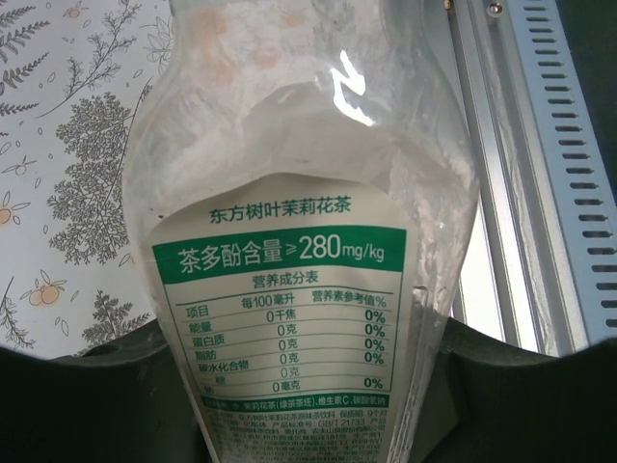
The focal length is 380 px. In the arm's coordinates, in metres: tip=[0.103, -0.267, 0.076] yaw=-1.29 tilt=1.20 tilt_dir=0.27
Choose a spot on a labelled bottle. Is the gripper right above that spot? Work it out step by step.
Labelled bottle: at (289, 242)
Where the gripper would land: (308, 279)
Error right in the picture ≈ -0.003 m
Error up in the picture ≈ -0.012 m (measured in the arm's xy plane; from this camera angle, the point appears above the landing spot)
Picture right, in the arm's axes = (cos(yaw), sin(yaw)) = (cos(-1.29), sin(-1.29)) = (0.277, -0.961)
Picture up, in the arm's axes = (-sin(yaw), cos(yaw)) = (0.961, 0.277)
Move = error right * picture right + error up * picture up = -0.003 * (0.277, -0.961) + (-0.012) * (0.961, 0.277) = (-0.012, 0.000) m
Target = tip + move = (0.103, -0.267) + (-0.012, 0.000) = (0.091, -0.267) m
Length of the move = sqrt((-0.012)^2 + 0.000^2) = 0.012 m
Lined up (within 0.02 m)? 0.012 < 0.02, so yes
